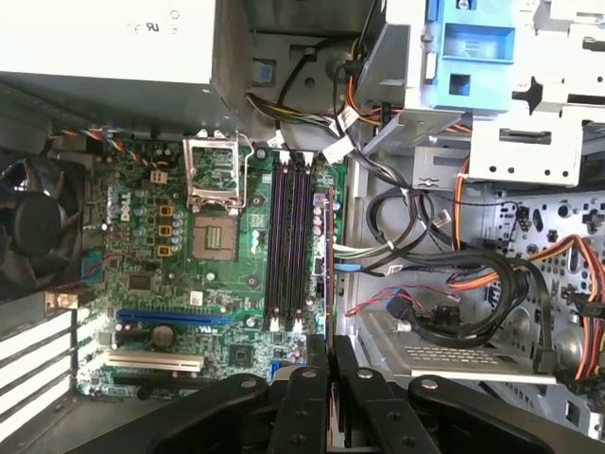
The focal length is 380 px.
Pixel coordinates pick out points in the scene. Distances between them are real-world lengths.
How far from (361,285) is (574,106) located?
0.22m

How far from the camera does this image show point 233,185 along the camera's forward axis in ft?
1.13

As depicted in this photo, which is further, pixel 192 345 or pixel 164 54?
pixel 192 345

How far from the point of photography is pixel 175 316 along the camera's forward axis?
345mm

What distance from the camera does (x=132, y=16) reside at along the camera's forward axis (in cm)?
19.9

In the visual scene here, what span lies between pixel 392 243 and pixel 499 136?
0.379 ft

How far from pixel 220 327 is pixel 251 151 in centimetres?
16.7

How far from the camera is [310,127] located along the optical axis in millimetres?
352

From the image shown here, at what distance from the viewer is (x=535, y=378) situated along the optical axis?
0.733ft

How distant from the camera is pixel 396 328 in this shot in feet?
1.02

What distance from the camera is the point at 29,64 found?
0.657 ft

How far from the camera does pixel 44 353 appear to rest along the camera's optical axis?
0.31m

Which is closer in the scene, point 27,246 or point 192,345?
point 27,246

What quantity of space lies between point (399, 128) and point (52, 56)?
7.72 inches

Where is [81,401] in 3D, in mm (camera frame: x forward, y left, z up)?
(353, 211, -163)

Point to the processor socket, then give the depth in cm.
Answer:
[213,236], 34.8 cm

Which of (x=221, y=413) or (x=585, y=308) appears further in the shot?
(x=585, y=308)

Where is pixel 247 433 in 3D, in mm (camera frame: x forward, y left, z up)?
(102, 15, -56)
